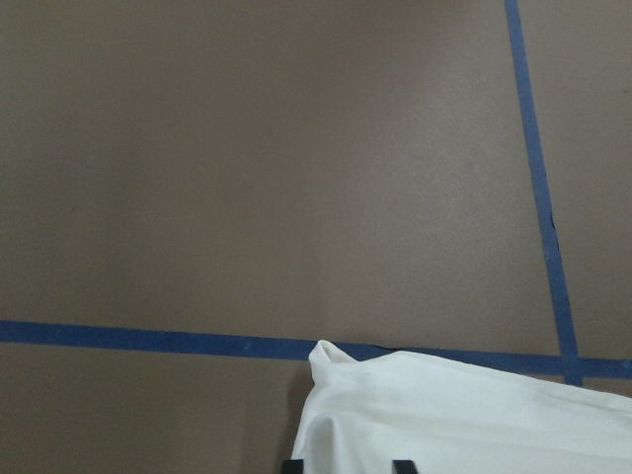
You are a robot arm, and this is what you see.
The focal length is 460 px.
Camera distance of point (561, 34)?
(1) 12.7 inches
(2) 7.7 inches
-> 1
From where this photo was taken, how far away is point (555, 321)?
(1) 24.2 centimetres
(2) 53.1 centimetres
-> 1
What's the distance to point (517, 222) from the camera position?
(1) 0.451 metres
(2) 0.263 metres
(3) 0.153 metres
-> 2
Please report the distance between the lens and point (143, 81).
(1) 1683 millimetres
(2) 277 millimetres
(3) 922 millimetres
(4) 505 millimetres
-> 2
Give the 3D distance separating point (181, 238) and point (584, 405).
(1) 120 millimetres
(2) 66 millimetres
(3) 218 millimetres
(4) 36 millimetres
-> 3
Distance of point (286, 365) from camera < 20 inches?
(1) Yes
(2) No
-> 1
